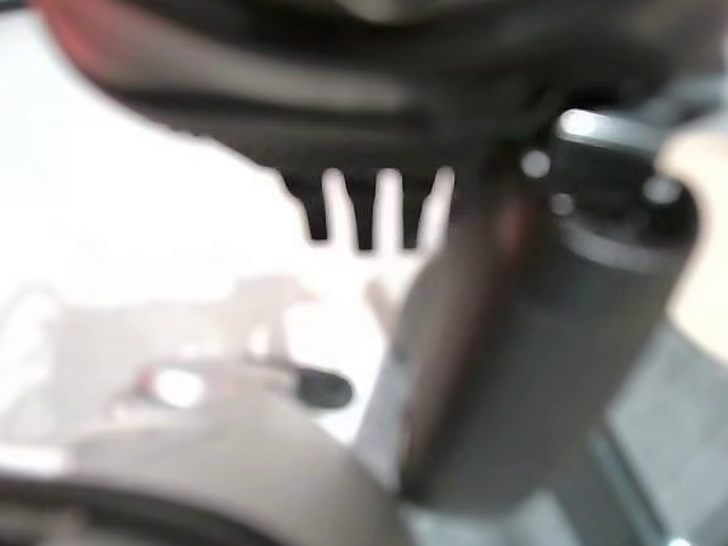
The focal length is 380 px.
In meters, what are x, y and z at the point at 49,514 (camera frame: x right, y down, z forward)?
(-0.065, 0.050, 0.082)

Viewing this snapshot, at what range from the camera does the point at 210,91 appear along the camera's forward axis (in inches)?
2.09

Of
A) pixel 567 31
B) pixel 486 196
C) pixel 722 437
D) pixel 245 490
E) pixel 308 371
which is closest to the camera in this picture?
pixel 567 31

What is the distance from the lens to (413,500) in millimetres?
90

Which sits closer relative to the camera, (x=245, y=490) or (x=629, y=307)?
(x=629, y=307)

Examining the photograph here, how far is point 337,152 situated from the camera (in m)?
0.069

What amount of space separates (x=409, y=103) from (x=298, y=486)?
85 millimetres

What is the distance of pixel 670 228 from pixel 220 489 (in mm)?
96

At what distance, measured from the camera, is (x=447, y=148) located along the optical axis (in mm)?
61

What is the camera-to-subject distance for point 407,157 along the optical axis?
6.6 cm

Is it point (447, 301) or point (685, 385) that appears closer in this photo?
point (447, 301)

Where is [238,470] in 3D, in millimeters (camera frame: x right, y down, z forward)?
(-29, 45, 89)

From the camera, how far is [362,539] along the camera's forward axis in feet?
0.279

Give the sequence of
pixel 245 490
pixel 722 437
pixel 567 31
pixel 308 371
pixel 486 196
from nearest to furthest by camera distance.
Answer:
1. pixel 567 31
2. pixel 486 196
3. pixel 245 490
4. pixel 722 437
5. pixel 308 371

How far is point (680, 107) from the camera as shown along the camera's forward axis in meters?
0.047

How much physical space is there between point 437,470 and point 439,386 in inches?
0.84

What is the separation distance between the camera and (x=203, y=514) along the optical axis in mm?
79

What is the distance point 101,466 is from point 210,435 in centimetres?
2.2

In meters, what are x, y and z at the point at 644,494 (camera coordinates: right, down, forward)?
(0.151, 0.119, 0.192)

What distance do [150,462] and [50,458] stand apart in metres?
0.022

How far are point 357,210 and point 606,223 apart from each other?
0.085 meters

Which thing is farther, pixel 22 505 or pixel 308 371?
pixel 308 371

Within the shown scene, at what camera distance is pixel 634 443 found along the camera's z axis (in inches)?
7.82
